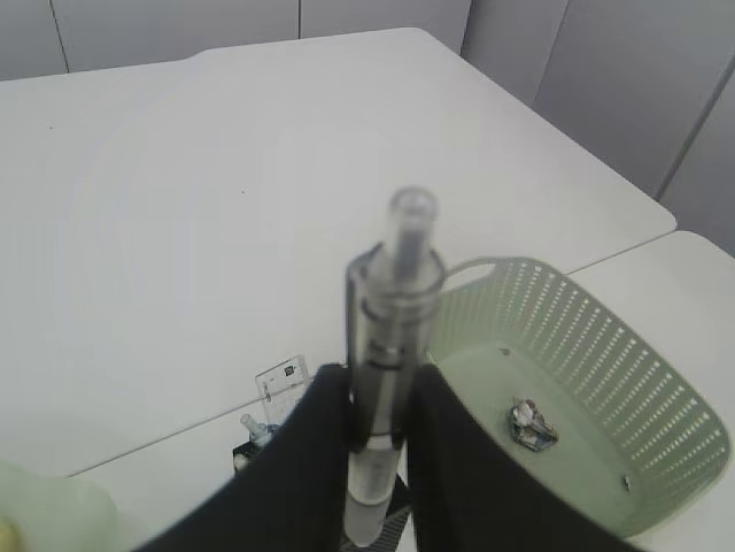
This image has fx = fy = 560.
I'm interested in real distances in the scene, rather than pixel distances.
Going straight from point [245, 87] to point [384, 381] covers 76.7 centimetres.
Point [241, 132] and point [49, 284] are 30.4 centimetres apart.
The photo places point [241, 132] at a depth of 71.4 centimetres.
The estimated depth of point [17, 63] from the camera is 87.1 centimetres.
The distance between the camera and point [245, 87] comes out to 79.6 centimetres.
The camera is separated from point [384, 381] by 9.6 centimetres.
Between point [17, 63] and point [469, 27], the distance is 85.8 centimetres.
